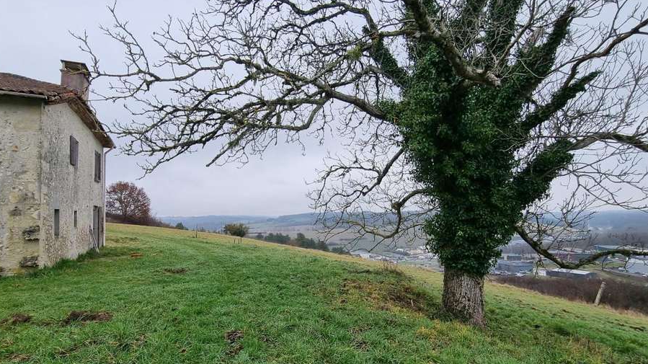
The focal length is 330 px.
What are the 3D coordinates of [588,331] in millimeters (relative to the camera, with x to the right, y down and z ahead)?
(7211, 4129, 9675)

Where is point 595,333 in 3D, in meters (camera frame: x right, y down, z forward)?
(7.29, 4.14, 9.56)

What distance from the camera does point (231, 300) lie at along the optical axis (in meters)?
6.80

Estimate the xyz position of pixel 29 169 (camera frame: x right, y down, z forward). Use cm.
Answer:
(-917, -38, 952)

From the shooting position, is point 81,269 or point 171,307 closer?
point 171,307

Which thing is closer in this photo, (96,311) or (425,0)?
(96,311)

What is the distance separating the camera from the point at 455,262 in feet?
26.0

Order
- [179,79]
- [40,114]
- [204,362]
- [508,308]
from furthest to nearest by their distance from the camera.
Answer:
[508,308] → [40,114] → [179,79] → [204,362]

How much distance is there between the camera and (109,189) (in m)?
47.4

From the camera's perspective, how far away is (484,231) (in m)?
7.76

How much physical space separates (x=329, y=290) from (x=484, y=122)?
5.38 meters

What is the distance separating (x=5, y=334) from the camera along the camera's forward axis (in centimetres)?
441

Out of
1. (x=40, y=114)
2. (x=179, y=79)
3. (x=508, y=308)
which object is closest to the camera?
(x=179, y=79)

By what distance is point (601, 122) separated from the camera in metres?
6.96

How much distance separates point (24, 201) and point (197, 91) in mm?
7424

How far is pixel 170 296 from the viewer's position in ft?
22.6

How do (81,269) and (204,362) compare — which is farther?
(81,269)

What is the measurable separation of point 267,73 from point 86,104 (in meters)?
9.60

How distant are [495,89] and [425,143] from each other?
208 cm

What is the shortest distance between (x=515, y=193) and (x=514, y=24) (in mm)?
3646

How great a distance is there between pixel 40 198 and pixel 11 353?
7.84 meters

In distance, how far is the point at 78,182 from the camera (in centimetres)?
1299

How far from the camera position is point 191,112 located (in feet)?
22.4
